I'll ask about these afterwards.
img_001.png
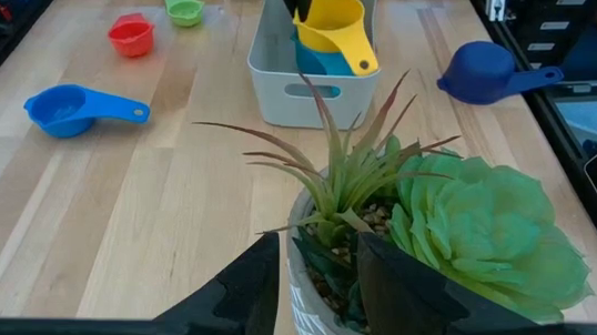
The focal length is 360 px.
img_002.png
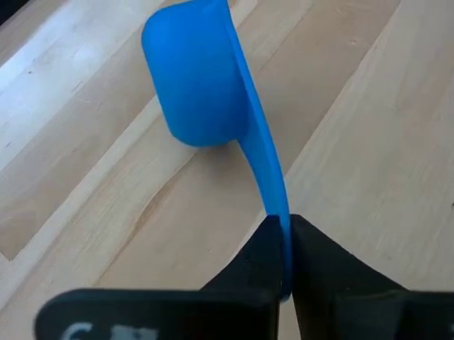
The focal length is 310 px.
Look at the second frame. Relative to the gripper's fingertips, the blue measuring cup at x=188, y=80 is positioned 3.8 cm left, 4.8 cm up and 3.8 cm forward.
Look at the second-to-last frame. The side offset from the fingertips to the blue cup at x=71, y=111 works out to 27.5 cm left.
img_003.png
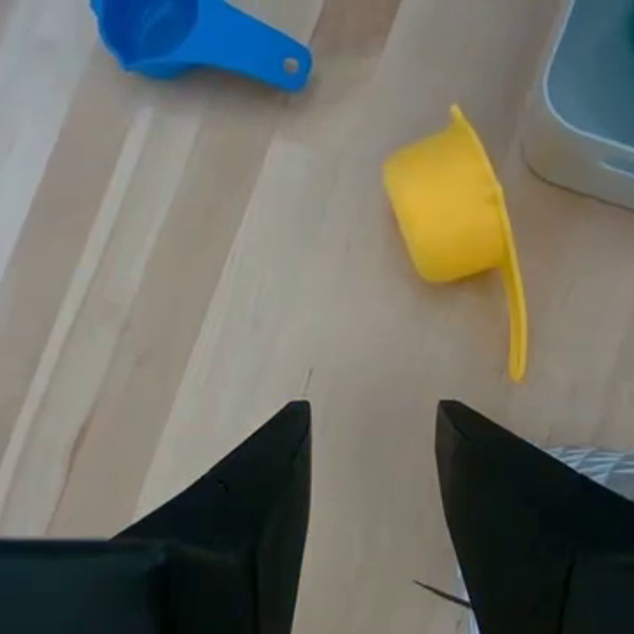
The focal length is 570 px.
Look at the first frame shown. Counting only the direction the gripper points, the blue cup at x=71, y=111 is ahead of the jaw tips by 34.9 cm.
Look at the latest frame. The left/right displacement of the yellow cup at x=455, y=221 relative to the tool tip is 5.7 cm right.
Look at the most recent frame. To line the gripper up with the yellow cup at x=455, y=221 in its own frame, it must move 0.7 cm up.
